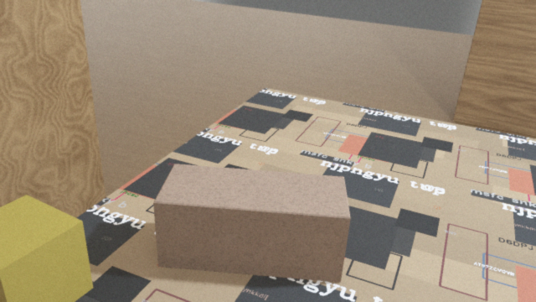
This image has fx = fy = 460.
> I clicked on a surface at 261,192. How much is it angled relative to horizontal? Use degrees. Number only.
0
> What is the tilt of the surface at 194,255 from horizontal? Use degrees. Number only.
90
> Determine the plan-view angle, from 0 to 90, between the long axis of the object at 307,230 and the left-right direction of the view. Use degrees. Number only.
4
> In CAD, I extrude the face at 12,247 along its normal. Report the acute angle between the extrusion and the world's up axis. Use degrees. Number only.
0
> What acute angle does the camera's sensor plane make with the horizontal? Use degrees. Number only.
63
